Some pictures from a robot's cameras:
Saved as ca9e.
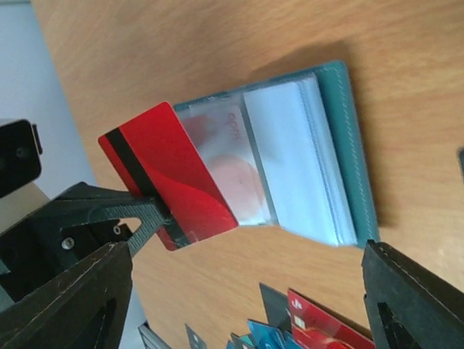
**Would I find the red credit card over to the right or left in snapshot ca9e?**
left

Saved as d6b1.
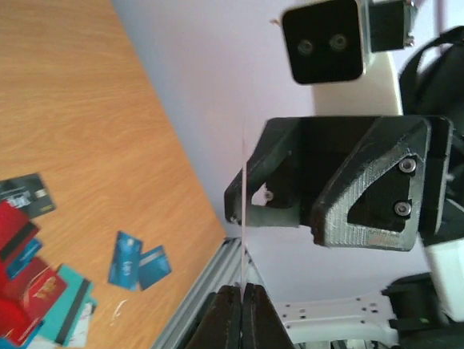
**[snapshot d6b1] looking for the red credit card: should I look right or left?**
left

